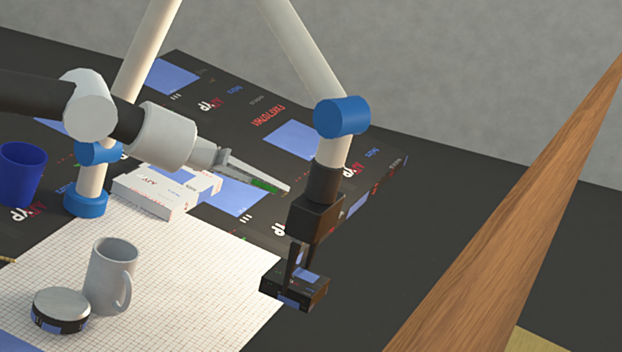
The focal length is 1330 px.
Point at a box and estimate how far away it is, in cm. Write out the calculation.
Location: (298, 286)
Edge pixels: (266, 272), (321, 297)
Apparent size = √((321 - 266)² + (297 - 272)²) = 60 px
True size ≈ 9.0 cm
Distance from the camera = focal length · true size / apparent size = 1330 · 9.0 / 60 = 199.5 cm
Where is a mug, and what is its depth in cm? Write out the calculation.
Location: (111, 276)
Edge pixels: (101, 315), (120, 238)
Apparent size = √((120 - 101)² + (315 - 238)²) = 79 px
True size ≈ 12.1 cm
Distance from the camera = focal length · true size / apparent size = 1330 · 12.1 / 79 = 203.7 cm
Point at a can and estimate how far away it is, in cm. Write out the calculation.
Location: (60, 311)
Edge pixels: (32, 304), (87, 317)
Apparent size = √((87 - 32)² + (317 - 304)²) = 57 px
True size ≈ 8.3 cm
Distance from the camera = focal length · true size / apparent size = 1330 · 8.3 / 57 = 193.7 cm
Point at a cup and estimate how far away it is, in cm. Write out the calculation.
Location: (20, 172)
Edge pixels: (24, 142), (24, 207)
Apparent size = 207 - 142 = 65 px
True size ≈ 11.1 cm
Distance from the camera = focal length · true size / apparent size = 1330 · 11.1 / 65 = 227.1 cm
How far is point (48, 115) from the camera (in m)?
1.61
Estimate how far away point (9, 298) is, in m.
2.01
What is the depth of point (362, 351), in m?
3.89
